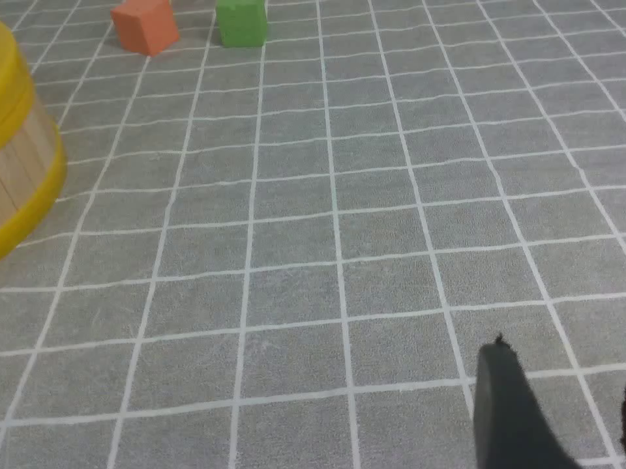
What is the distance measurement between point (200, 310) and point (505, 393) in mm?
222

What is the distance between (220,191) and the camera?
1.189 feet

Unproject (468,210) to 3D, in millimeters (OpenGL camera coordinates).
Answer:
(87, 14, -327)

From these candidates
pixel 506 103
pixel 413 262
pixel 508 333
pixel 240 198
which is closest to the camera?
pixel 508 333

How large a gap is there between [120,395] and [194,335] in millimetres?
41

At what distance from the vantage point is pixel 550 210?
1.047 ft

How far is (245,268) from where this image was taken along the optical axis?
313 mm

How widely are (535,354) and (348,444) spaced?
9.1 cm

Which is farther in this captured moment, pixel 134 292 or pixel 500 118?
pixel 500 118

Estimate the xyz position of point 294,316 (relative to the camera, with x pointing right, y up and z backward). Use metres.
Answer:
(-0.009, -0.040, -0.285)

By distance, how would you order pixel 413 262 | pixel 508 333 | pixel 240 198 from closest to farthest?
1. pixel 508 333
2. pixel 413 262
3. pixel 240 198

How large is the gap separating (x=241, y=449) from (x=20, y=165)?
0.213 m

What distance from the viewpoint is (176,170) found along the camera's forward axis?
385 millimetres

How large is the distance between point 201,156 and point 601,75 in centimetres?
28.5

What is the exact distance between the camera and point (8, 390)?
0.271 meters

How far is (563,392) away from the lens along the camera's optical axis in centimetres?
24.0

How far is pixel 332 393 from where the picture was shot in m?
0.252

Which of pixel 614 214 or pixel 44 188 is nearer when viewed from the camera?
pixel 614 214

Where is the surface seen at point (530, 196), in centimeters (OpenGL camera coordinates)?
(12.3, 2.2, -32.9)

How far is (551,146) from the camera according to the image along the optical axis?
1.184 ft

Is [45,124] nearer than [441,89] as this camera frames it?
Yes

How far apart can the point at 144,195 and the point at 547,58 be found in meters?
0.307

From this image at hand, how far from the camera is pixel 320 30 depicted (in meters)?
0.515
